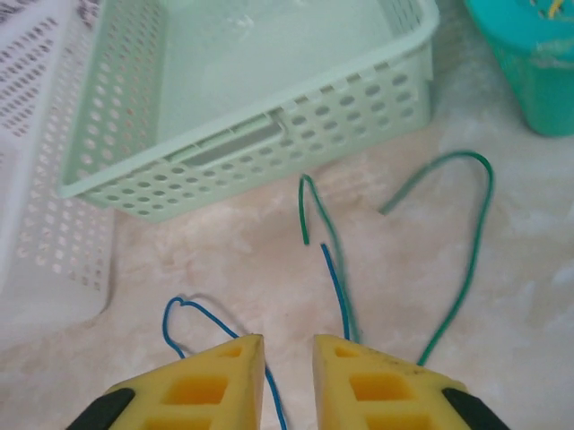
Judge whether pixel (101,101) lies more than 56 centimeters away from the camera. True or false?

False.

